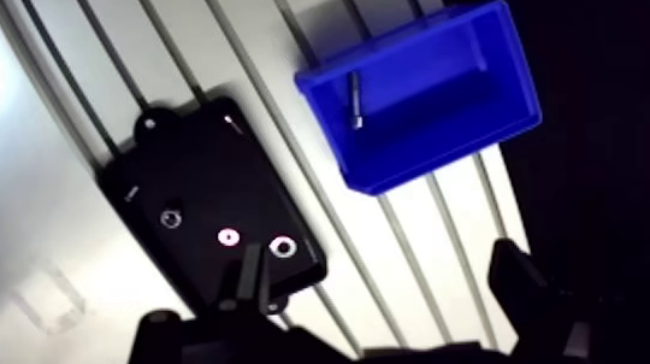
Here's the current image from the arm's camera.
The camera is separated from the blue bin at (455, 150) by three hundred forty-nine millimetres.
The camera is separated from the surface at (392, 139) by four hundred nine millimetres.
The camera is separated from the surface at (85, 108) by three hundred eighty-four millimetres.
